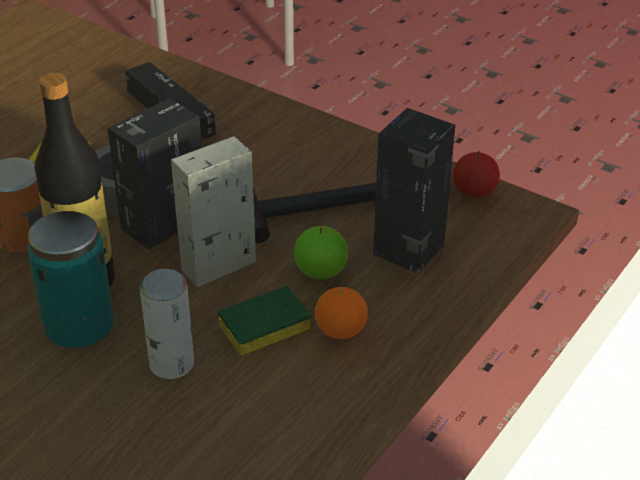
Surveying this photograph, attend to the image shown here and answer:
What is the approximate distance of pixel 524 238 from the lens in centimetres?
158.2

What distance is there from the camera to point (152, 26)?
3757 millimetres

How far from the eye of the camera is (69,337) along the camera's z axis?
4.583 feet

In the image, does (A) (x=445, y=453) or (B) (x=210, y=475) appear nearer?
(B) (x=210, y=475)

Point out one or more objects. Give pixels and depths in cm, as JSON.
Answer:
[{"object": "sponge", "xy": [264, 320], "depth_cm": 141.8}, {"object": "jar", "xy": [70, 278], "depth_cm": 133.9}]

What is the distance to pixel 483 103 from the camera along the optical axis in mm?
3410

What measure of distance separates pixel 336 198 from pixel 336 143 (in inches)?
6.47

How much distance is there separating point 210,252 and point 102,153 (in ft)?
0.91

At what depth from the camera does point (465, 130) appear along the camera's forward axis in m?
3.30

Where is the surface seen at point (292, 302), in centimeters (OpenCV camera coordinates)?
(-3.4, 7.8, 144.4)

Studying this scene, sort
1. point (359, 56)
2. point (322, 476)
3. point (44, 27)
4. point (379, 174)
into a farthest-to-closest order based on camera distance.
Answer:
point (359, 56)
point (44, 27)
point (379, 174)
point (322, 476)

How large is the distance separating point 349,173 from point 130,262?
356 millimetres

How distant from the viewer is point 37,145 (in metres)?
1.75

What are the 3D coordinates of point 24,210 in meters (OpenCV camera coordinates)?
(-0.383, -0.038, 1.508)

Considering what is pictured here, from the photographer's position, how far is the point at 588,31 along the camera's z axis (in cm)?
374.2

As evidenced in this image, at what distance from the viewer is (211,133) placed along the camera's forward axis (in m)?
1.76

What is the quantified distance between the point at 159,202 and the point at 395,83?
205.5cm

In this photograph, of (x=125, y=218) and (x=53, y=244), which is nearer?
(x=53, y=244)
